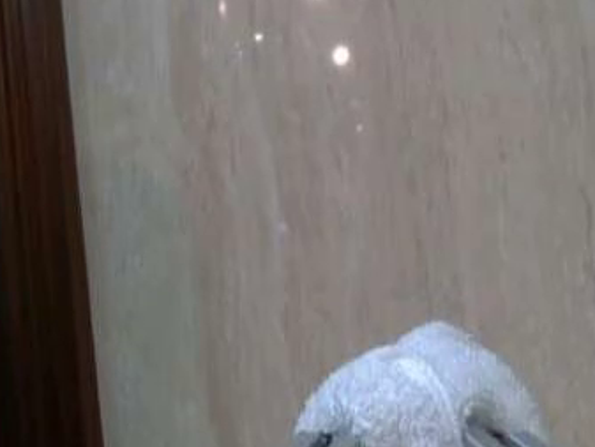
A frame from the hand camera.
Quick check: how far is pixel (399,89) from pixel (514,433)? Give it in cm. 26.4 cm
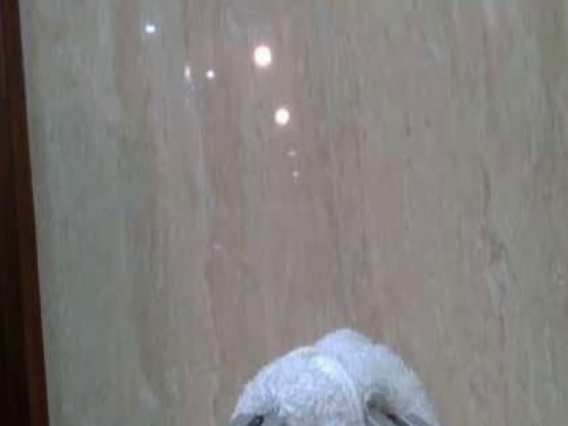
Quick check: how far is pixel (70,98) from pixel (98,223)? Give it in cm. 7.9 cm
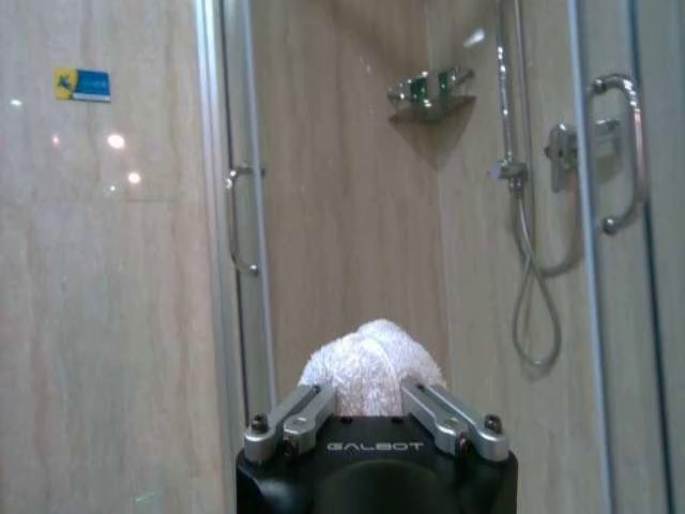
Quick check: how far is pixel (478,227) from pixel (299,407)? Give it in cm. 114.2 cm
